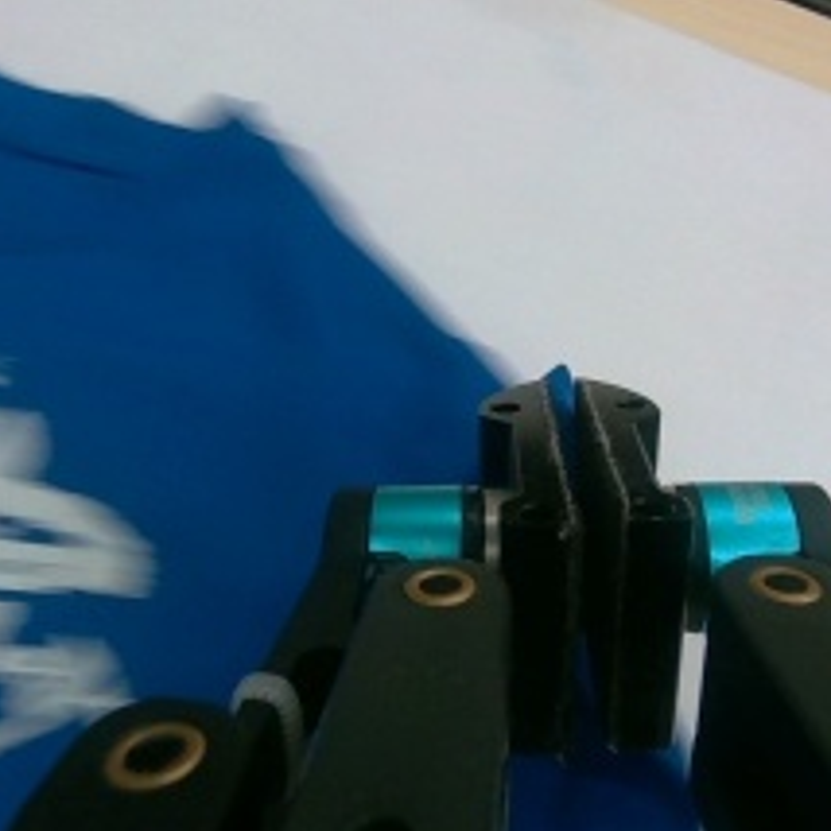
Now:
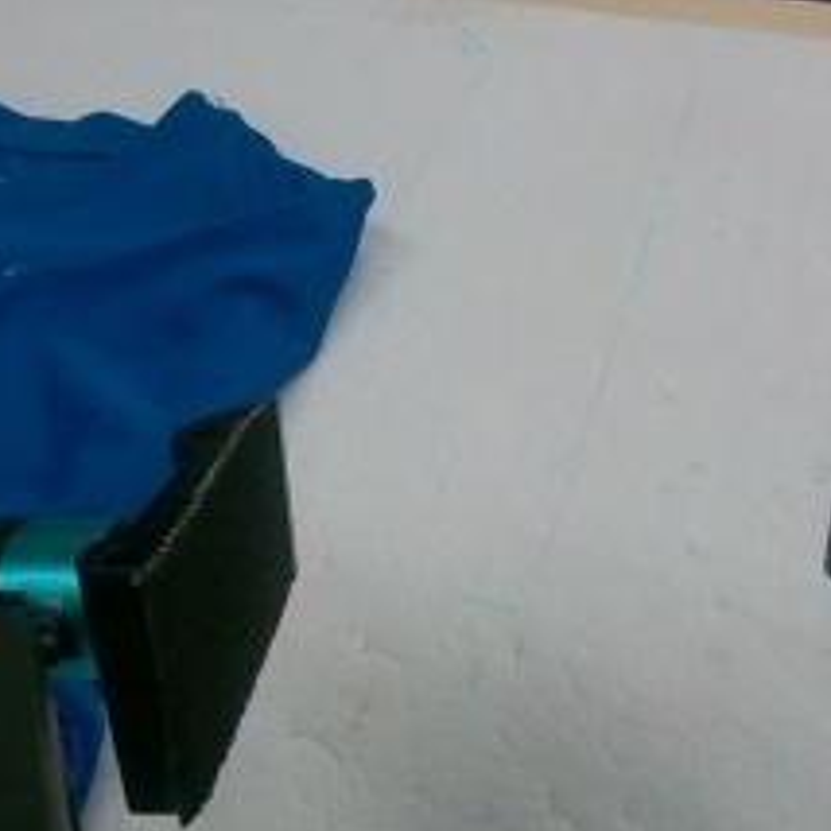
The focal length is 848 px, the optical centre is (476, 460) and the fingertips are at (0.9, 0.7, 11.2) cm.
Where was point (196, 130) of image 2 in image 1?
[244, 169]
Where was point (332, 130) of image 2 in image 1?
[414, 182]
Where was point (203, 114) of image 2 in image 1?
[249, 144]
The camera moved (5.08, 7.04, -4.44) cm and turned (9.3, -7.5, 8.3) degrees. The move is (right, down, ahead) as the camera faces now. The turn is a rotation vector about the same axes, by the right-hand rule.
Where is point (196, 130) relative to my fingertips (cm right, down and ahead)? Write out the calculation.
Same point in image 1: (244, 169)
Lens distortion: small
Corrected for the turn = (244, 169) rotated by (-9.3, 7.5, -8.3) degrees = (339, 347)
Parallax in y = 347 - 130 = 217 px
Pixels from centre = 347 - 460 = -113 px
Depth = (focal length * move down - pixels from centre * move ahead) / parallax = (848 * 7.04 - (-113) * (-4.44)) / 217 = (5969.92 - 501.72) / 217 = 5468.2 / 217 = 25.2 cm
Right of the camera = (x - centre x) * depth / focal length = (196 - 476) * 25.2 / 848 = -8.3 cm
Down from the camera = (y - centre y) * depth / focal length = (130 - 460) * 25.2 / 848 = -9.8 cm
Offset = (right, down, depth) - fingertips = (-8.3, -9.8, 25.2) - (0.9, 0.7, 11.2) = (-9.2, -10.5, 14.0) cm
If I closed now, would that point be between the fingertips? no
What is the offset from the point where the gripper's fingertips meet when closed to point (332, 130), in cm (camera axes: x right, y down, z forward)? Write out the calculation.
Same point in image 1: (414, 182)
Lens distortion: small
Corrected for the turn = (414, 182) rotated by (-9.3, 7.5, -8.3) degrees = (497, 332)
Parallax in y = 332 - 130 = 202 px
Pixels from centre = 332 - 460 = -128 px
Depth = (focal length * move down - pixels from centre * move ahead) / parallax = (848 * 7.04 - (-128) * (-4.44)) / 202 = (5969.92 - 568.32) / 202 = 5401.6 / 202 = 26.7 cm
Right of the camera = (x - centre x) * depth / focal length = (332 - 476) * 26.7 / 848 = -4.5 cm
Down from the camera = (y - centre y) * depth / focal length = (130 - 460) * 26.7 / 848 = -10.4 cm
Offset = (right, down, depth) - fingertips = (-4.5, -10.4, 26.7) - (0.9, 0.7, 11.2) = (-5.4, -11.1, 15.5) cm
If I closed now, would that point be between the fingertips? no
